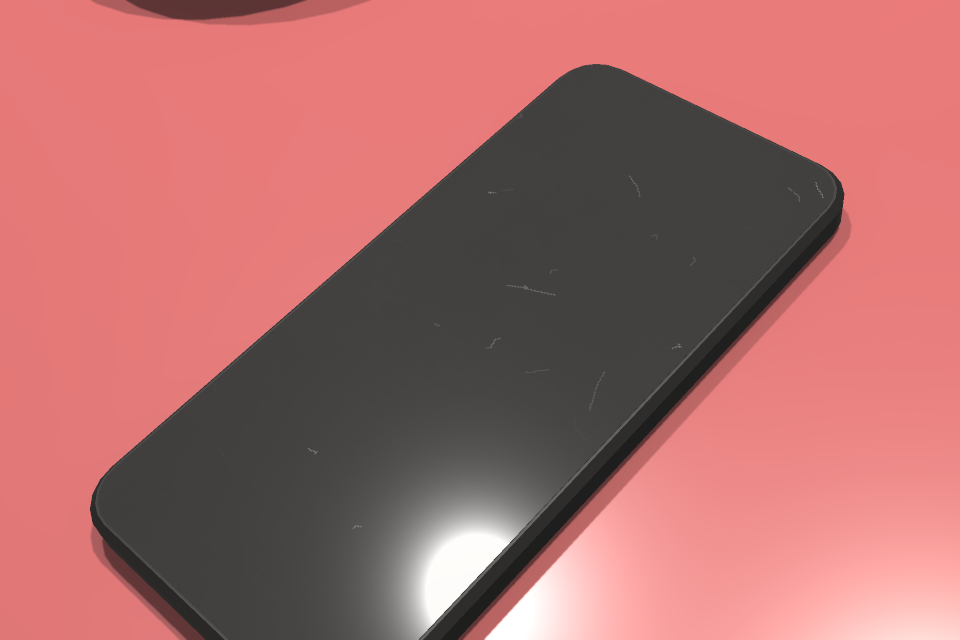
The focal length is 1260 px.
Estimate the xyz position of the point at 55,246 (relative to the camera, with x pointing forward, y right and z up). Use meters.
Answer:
(0.273, -0.092, 0.016)

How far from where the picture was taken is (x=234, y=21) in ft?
1.028

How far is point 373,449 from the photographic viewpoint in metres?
0.220

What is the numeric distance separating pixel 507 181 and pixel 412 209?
0.020 m

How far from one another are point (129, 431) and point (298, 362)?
0.118ft

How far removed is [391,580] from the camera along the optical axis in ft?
0.670

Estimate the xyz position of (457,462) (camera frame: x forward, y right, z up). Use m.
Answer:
(0.216, -0.004, -0.024)

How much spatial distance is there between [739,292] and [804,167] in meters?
0.034

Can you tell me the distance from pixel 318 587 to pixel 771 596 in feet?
0.240

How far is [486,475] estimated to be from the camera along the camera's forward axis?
0.702 feet

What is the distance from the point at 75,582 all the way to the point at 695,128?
147mm

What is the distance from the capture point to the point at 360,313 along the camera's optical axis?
0.239 meters

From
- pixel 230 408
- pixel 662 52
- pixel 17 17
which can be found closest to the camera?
pixel 230 408

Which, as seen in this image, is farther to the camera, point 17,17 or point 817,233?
point 17,17

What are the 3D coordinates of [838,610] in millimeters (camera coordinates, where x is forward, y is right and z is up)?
(200, 57, -46)

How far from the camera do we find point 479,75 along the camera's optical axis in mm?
289

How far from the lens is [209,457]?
0.735 feet

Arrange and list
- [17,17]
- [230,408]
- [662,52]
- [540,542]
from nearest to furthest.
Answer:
1. [540,542]
2. [230,408]
3. [662,52]
4. [17,17]

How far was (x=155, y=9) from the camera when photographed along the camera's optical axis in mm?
321

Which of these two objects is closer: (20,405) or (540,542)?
(540,542)

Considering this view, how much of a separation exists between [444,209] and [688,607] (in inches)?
3.69

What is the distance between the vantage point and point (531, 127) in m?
0.264

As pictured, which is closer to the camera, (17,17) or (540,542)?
(540,542)
